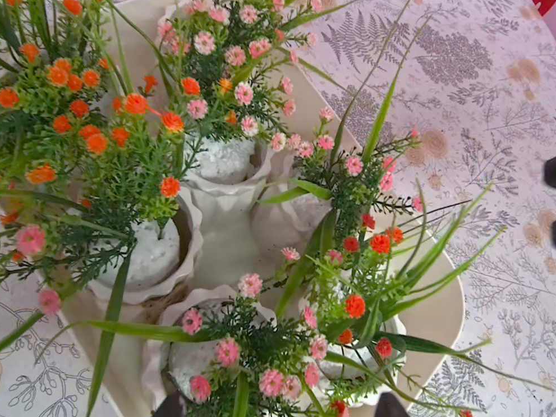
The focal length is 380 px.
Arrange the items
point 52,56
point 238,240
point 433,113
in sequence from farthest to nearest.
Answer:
point 433,113 > point 238,240 > point 52,56

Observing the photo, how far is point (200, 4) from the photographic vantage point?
0.194 m

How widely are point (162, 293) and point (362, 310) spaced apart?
0.122 metres

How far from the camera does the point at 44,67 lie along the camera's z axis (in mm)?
193

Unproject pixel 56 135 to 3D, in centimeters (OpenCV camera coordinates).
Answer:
(-11.3, -3.5, 19.4)

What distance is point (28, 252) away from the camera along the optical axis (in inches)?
5.67

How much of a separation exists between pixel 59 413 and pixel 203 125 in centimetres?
21.1

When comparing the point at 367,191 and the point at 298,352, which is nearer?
the point at 298,352

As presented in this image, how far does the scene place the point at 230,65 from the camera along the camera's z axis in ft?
0.720

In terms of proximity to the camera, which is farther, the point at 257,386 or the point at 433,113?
the point at 433,113

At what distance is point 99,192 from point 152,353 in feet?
0.297

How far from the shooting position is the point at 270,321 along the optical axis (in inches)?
7.70

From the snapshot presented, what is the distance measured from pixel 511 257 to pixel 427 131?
16.8 cm

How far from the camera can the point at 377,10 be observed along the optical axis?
518 mm

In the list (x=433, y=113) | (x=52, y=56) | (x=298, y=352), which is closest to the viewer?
(x=298, y=352)

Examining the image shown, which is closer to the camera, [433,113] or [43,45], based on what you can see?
[43,45]

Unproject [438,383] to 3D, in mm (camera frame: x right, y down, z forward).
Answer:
(149, 151, 350)

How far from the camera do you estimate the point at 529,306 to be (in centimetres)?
41.4

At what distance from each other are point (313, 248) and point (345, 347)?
6.6 cm

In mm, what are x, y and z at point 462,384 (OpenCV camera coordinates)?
(174, 155, 357)

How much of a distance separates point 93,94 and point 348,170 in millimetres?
149

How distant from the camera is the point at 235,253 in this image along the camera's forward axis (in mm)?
329

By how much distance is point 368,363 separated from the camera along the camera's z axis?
20.0cm
